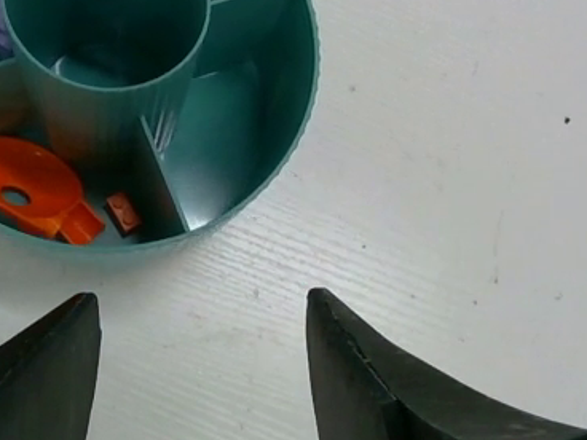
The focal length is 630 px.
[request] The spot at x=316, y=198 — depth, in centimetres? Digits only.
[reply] 31.8
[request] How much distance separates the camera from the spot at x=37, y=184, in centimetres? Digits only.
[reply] 24.6
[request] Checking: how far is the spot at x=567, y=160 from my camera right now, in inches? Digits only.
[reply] 14.4
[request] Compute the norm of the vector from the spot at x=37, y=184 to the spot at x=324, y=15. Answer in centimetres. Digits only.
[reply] 17.9
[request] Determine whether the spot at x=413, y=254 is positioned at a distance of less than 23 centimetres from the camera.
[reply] No.
